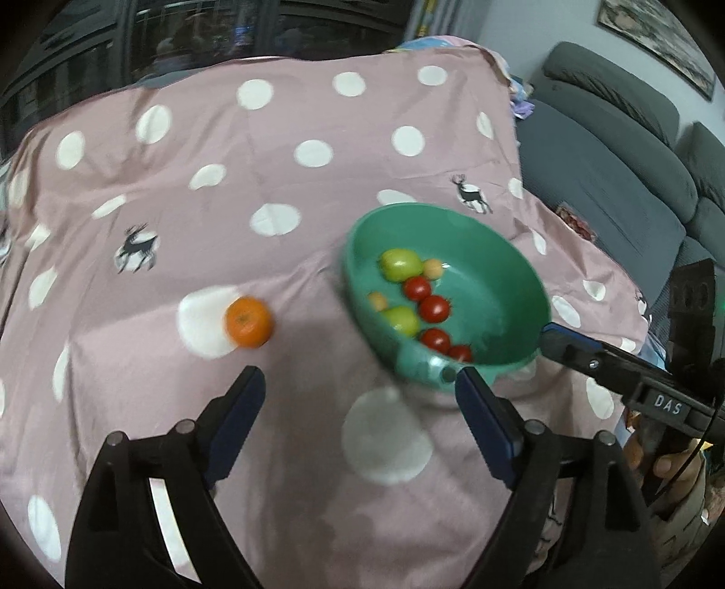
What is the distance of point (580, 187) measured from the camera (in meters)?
0.520

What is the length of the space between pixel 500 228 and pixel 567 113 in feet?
1.945

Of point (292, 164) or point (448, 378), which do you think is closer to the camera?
point (448, 378)

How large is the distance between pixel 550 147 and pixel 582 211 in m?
0.213

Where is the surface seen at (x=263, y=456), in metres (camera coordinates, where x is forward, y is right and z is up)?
(0.174, -0.075, -0.120)

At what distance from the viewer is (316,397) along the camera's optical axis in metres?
0.204

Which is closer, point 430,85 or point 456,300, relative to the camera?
point 456,300

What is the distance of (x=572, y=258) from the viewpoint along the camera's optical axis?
519 mm

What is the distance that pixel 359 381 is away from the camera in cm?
20.5

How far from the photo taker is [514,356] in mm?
233

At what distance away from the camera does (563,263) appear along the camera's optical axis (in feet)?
1.646

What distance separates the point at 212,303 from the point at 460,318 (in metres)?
0.260

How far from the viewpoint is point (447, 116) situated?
1.644 feet

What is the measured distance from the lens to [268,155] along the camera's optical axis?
438mm

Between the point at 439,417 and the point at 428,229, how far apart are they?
8.30 inches

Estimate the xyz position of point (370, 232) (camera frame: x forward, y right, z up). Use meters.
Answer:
(0.278, 0.008, 0.065)

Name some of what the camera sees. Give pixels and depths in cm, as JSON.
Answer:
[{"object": "orange mandarin", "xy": [249, 321], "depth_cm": 21.4}, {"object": "pink polka-dot cloth", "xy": [316, 190], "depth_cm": 41.6}]

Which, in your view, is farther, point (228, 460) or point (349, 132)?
point (349, 132)
